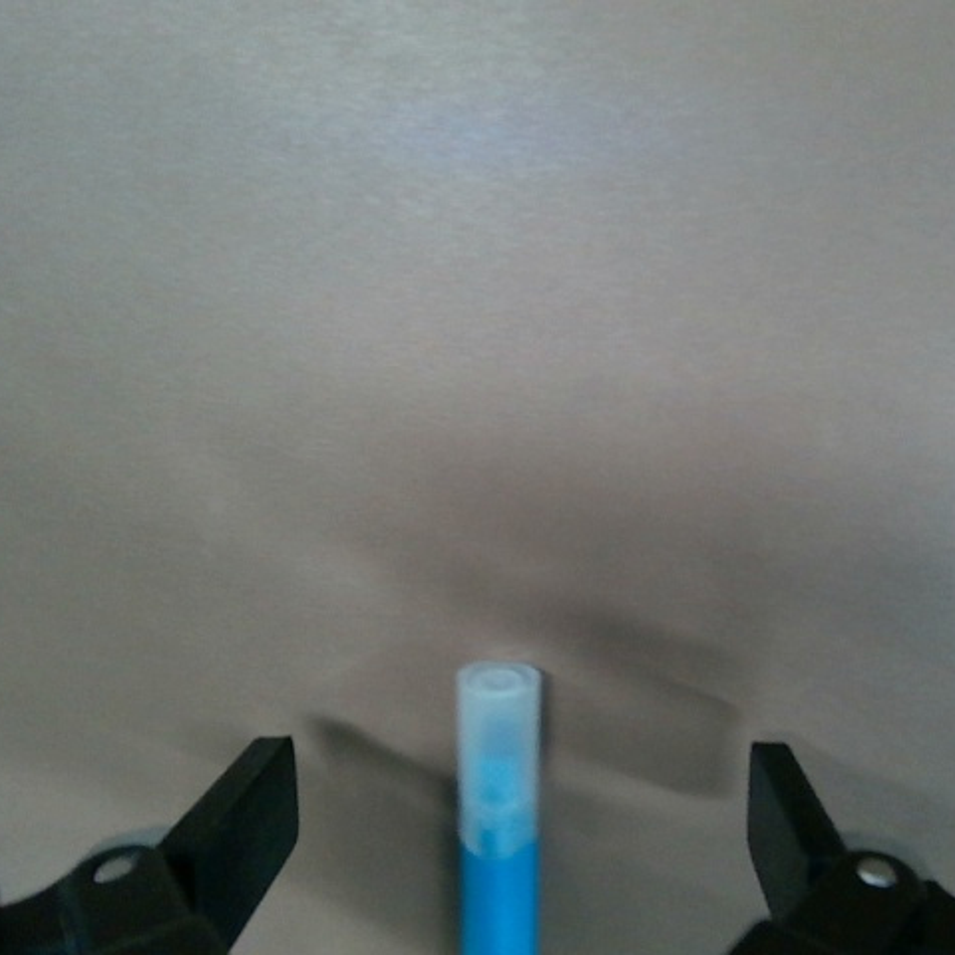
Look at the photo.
Q1. Robot, how far are your fingertips from the blue marker at pixel 500,695?
A1. 2.4 cm

